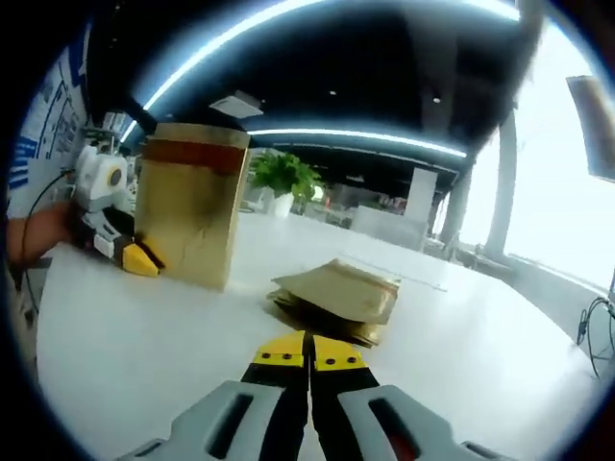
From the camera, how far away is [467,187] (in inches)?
134.62

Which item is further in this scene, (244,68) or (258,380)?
(244,68)

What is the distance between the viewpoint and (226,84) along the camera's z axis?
274.8 centimetres

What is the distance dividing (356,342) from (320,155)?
6.25m

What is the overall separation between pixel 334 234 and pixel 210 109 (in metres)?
4.77

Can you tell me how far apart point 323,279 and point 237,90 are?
416.4 cm

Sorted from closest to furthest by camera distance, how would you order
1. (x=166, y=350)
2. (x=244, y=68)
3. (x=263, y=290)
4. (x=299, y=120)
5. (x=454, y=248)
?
(x=166, y=350)
(x=263, y=290)
(x=454, y=248)
(x=244, y=68)
(x=299, y=120)

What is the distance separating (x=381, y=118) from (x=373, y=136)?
0.56m

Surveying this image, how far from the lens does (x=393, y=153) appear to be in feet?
15.14

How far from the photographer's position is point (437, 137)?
10.463 ft

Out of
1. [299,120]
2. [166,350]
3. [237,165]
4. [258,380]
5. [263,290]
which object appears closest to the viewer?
[258,380]

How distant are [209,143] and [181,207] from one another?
2.73 inches

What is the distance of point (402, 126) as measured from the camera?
128.50 inches

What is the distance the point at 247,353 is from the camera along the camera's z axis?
126 mm

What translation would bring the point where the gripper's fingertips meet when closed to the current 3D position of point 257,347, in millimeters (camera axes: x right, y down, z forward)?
(-57, 30, 9)

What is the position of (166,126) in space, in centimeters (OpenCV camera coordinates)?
(-15.8, -11.6, 14.8)

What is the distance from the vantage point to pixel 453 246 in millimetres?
2129

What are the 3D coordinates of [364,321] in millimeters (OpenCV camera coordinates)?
(42, 75, 164)

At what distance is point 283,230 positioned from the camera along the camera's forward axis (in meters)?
0.64

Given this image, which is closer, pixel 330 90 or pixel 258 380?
pixel 258 380

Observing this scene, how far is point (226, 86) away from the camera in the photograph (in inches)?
110.85

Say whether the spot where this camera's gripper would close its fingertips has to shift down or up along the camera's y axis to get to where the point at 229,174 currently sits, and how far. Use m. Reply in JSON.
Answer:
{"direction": "up", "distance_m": 0.114}

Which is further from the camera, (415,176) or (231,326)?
(415,176)

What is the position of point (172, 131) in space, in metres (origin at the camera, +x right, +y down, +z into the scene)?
(-0.148, -0.108, 0.150)

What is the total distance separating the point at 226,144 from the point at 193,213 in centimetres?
7.5

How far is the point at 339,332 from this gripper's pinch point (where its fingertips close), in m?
0.05

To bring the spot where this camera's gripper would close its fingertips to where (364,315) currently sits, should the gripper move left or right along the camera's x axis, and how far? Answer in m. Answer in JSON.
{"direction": "right", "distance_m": 0.033}
